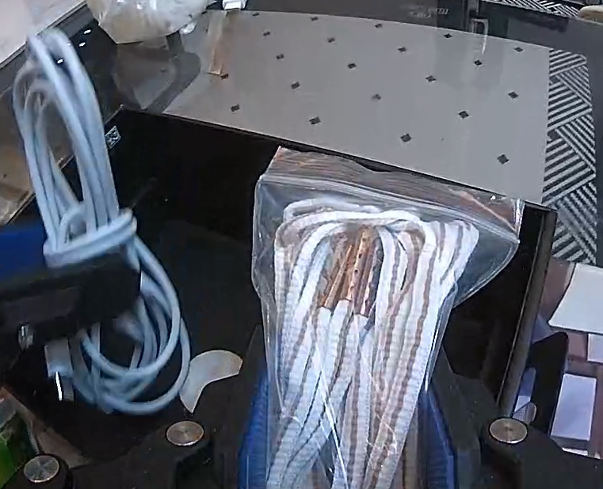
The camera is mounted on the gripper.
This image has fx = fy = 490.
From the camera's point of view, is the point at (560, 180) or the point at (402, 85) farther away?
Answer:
the point at (402, 85)
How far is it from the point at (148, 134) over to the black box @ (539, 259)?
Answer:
6 inches
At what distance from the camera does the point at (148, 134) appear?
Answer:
8 inches
